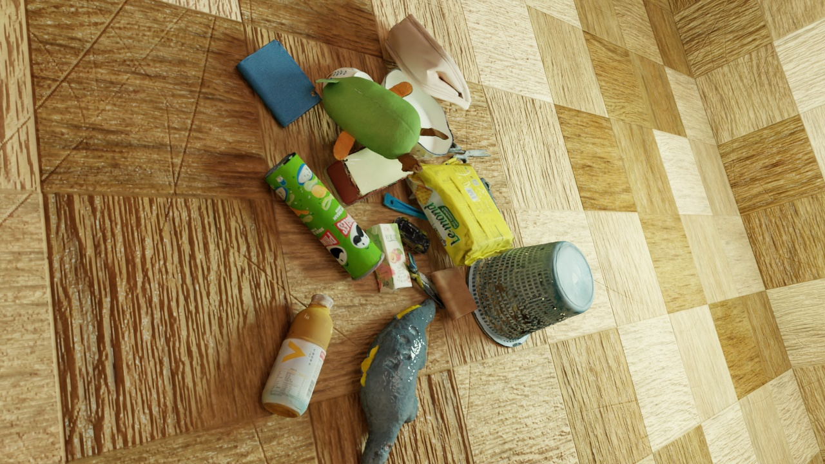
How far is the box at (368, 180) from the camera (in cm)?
110.4
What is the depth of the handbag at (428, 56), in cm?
129.6
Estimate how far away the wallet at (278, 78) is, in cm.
104.1
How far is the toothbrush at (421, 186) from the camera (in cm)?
126.0
